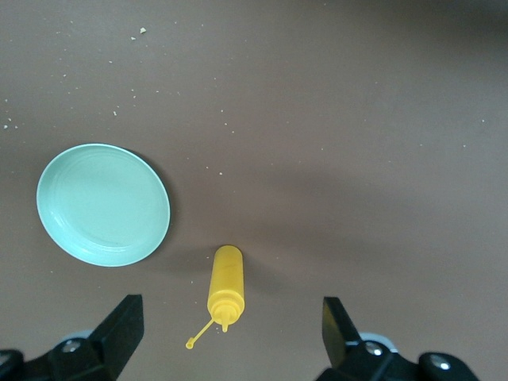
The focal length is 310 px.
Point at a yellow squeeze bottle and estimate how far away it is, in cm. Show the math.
Pixel: (226, 303)
Opposite edges: (208, 296), (244, 308)
Size in the image = √((244 − 208)² + (308 − 296)²) = 38 px
Real size ≈ 4.8 cm
Depth = focal length × real size / size in the image = 310 × 4.8 / 38 = 39.2 cm
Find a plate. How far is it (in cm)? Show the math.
Pixel: (103, 202)
Opposite edges: (42, 174), (164, 235)
Size in the image = √((164 − 42)² + (235 − 174)²) = 136 px
Real size ≈ 19.7 cm
Depth = focal length × real size / size in the image = 310 × 19.7 / 136 = 44.9 cm
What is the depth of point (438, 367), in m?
0.092
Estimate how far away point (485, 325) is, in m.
0.593
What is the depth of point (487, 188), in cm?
51.2
